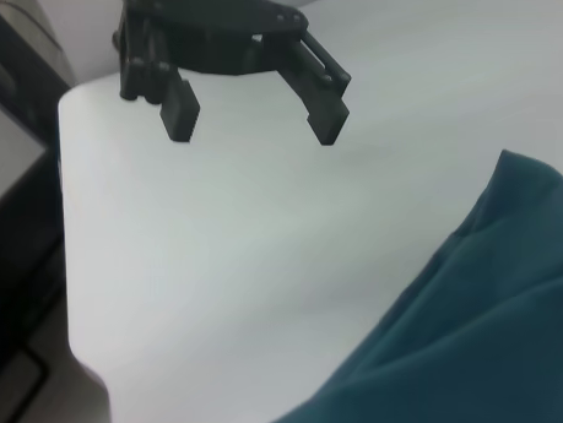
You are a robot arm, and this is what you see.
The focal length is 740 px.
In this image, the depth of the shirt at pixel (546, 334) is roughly 36.6 centimeters.
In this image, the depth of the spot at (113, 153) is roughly 68.4 centimeters.
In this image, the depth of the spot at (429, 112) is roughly 60.1 centimeters.
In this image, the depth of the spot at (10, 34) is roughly 177.5 centimeters.
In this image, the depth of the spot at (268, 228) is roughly 55.0 centimeters.
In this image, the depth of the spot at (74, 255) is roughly 58.9 centimeters.
